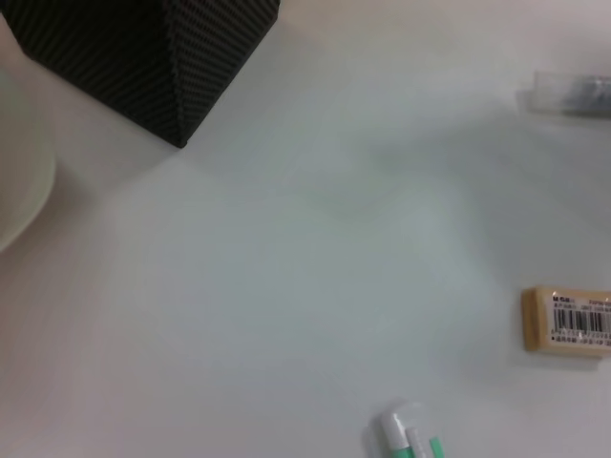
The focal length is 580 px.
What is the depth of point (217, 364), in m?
0.194
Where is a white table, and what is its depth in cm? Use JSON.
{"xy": [305, 247], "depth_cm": 20.9}
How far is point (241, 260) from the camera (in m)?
0.205
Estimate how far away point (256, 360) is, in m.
0.196
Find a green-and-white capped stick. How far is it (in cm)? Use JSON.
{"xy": [406, 437], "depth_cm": 18.8}
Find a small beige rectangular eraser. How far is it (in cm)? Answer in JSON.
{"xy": [566, 322], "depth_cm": 20.1}
